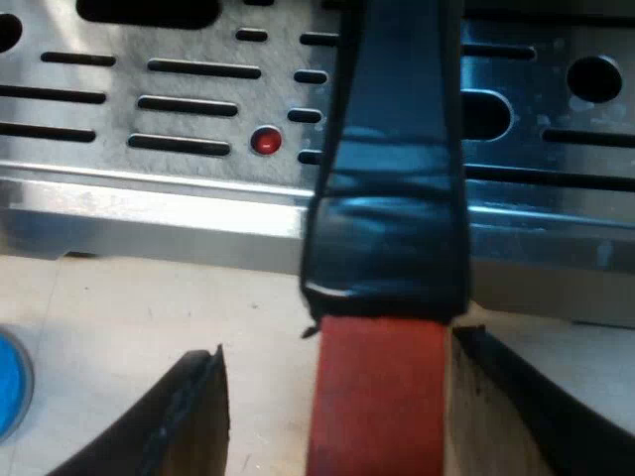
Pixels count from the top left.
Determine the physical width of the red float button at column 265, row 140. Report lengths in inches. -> 0.5
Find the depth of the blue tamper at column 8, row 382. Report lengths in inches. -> 9.3
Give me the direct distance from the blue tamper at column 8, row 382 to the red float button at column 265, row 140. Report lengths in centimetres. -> 13.8
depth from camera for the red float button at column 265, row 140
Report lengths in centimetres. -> 21.7
